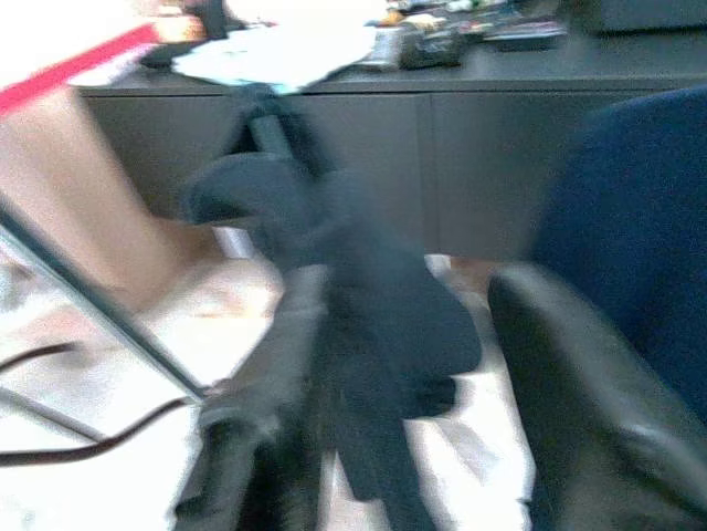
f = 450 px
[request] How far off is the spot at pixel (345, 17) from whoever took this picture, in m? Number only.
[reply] 0.821
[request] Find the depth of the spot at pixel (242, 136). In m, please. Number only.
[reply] 0.169
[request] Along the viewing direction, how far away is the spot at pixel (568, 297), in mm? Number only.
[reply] 81
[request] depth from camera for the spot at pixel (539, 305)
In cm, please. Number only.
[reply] 7.8
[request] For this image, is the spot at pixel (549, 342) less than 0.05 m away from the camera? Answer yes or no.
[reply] no
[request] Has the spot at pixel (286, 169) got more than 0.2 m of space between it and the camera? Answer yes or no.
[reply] no
